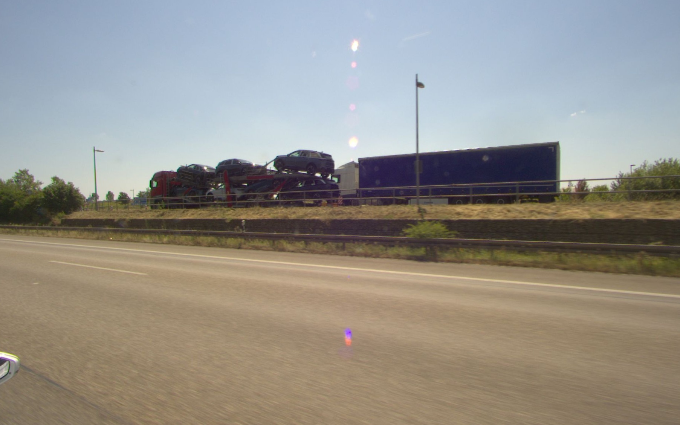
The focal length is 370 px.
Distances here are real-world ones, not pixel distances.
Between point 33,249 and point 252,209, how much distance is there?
11.2m

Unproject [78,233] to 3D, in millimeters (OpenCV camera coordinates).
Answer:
(-19238, 1492, 27601)

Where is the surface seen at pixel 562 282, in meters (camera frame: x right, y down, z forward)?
(5.40, 1.62, 8.87)

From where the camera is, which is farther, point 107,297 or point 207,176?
point 207,176

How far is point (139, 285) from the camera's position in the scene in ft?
27.9

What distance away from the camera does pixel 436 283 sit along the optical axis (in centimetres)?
867

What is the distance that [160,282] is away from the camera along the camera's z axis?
875 cm

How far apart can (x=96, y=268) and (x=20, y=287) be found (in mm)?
3021

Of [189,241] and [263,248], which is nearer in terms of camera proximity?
[263,248]

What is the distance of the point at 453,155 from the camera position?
983 inches

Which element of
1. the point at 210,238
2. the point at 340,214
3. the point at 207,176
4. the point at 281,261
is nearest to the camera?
the point at 281,261

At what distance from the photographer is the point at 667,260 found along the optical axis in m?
9.92

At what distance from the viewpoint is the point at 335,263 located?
12.3 m

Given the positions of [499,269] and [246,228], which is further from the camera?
[246,228]

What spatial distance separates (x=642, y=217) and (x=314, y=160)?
59.6 feet

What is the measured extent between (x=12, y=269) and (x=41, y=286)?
12.8 ft

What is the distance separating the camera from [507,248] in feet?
38.9

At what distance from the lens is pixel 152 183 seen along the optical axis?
3537cm

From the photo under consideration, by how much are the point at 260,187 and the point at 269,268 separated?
58.4 feet

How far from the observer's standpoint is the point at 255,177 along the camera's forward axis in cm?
2800

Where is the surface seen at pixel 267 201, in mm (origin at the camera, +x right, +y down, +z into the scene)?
(-4767, -724, 24447)

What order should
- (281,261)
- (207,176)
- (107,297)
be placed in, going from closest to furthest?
(107,297) < (281,261) < (207,176)

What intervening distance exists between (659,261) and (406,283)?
7.15 meters
